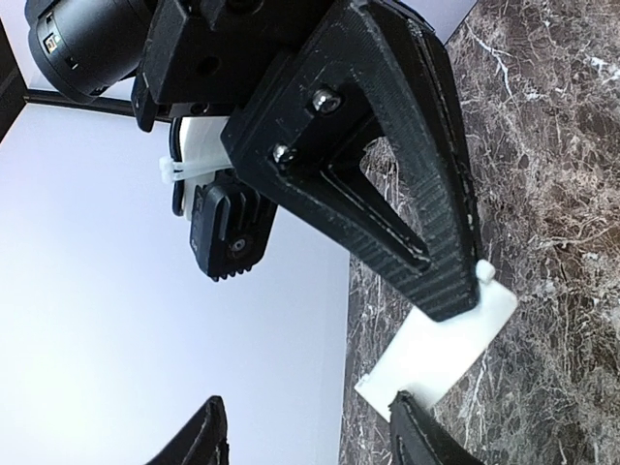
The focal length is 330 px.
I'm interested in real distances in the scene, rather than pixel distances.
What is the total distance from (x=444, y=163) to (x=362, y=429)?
55.2cm

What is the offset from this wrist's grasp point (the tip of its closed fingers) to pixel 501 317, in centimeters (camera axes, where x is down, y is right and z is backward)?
(-3.3, 4.8, 2.1)

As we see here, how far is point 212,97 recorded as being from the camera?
0.280 ft

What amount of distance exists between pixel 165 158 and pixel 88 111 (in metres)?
0.82

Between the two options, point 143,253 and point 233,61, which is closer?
point 233,61

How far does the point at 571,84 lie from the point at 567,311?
0.21 meters

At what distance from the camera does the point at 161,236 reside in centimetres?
66.2

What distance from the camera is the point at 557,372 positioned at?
0.21 m

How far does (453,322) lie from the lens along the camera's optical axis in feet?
0.27

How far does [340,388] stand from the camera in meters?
0.64

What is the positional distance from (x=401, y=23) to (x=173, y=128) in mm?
101

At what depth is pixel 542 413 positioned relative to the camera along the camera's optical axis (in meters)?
0.21

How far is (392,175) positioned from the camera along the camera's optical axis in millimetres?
591

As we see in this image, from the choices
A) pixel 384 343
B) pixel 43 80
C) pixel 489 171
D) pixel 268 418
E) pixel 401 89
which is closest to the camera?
pixel 401 89

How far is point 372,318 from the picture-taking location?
0.56m

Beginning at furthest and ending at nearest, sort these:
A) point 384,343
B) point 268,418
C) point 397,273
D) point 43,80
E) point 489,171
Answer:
1. point 43,80
2. point 268,418
3. point 384,343
4. point 489,171
5. point 397,273

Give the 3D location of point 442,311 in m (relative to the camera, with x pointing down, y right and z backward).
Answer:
(0.020, 0.036, -0.080)

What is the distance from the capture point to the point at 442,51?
7.9 cm

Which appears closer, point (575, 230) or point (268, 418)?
point (575, 230)

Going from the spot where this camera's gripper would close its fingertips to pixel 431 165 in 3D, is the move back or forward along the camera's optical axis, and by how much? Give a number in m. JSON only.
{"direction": "back", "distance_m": 0.023}

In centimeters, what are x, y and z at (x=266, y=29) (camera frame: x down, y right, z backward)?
(-4.5, -0.8, -6.4)

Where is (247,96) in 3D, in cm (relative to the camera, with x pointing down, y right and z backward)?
(-4.1, -1.6, -9.2)

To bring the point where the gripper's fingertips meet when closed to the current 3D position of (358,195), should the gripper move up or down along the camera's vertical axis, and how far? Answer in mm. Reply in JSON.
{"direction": "up", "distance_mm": 66}

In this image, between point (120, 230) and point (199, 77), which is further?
point (120, 230)

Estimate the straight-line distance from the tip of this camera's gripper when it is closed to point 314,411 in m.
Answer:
0.59

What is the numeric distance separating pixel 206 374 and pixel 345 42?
24.91 inches

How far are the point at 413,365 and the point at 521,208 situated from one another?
283 mm
